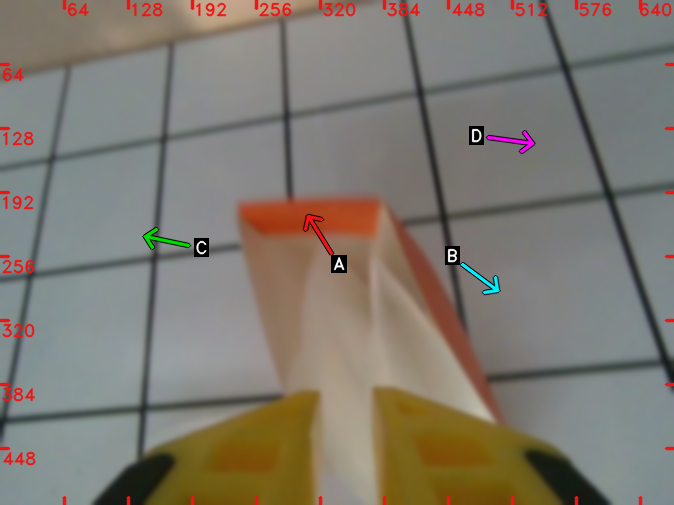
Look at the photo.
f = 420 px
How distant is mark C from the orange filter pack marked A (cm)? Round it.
20
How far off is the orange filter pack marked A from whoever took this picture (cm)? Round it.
14
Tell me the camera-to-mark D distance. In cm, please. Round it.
27
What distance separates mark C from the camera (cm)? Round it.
30
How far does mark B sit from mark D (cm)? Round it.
10
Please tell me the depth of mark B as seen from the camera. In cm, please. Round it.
24
